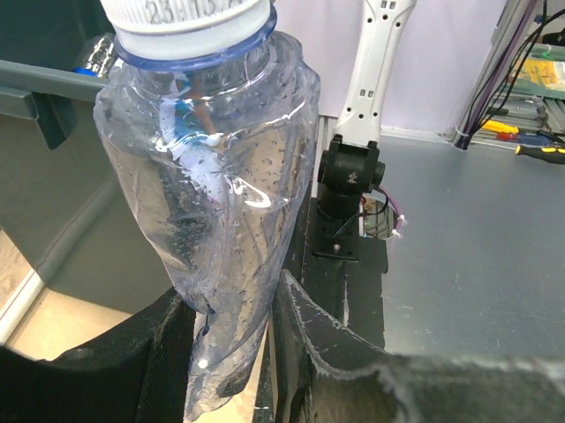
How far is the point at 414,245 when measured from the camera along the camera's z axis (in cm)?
60.9

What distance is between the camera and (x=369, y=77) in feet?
1.593

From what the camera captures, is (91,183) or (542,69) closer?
(91,183)

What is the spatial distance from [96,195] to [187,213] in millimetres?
256

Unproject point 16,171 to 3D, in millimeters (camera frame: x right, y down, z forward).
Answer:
(-225, -34, 305)

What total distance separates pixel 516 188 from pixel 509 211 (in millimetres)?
79

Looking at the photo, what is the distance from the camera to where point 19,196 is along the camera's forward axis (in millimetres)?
333

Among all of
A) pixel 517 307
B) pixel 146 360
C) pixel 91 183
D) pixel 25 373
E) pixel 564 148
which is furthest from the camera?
pixel 564 148

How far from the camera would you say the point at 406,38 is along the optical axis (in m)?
0.714

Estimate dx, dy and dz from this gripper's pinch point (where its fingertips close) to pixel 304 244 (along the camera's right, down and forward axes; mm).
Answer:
(49, 26, 439)

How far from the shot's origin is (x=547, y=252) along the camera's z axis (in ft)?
2.047

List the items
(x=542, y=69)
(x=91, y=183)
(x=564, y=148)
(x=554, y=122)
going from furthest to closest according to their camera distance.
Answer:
(x=542, y=69)
(x=554, y=122)
(x=564, y=148)
(x=91, y=183)

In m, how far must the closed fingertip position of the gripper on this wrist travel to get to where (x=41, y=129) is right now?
0.187

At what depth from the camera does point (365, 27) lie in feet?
1.520

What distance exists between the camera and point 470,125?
31.09 inches

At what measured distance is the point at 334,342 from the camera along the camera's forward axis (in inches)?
3.19

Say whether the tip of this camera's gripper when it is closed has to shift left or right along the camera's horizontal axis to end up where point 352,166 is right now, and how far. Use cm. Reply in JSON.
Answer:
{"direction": "right", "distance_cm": 11.2}

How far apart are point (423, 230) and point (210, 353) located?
0.570m

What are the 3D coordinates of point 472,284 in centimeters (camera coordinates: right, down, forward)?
(27.3, 10.5, 56.5)

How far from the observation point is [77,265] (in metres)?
0.412

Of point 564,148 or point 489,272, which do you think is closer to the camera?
point 489,272

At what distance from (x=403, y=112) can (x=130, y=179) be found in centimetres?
81.5

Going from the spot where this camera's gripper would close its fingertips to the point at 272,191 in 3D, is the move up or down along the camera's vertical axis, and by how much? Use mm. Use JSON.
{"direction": "up", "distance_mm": 30}

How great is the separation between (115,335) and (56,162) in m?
0.255

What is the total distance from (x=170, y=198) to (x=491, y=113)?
0.964 metres

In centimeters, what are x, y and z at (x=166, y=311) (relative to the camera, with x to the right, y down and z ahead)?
(-3.0, 2.6, 9.7)

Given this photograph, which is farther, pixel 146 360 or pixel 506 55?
pixel 506 55
